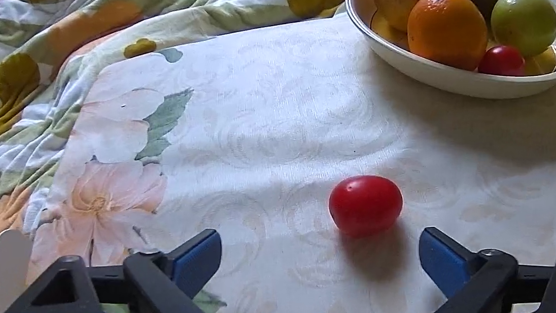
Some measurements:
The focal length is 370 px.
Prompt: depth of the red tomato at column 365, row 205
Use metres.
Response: 0.161

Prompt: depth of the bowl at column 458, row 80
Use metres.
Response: 0.205

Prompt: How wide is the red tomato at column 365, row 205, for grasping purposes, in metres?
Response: 0.035

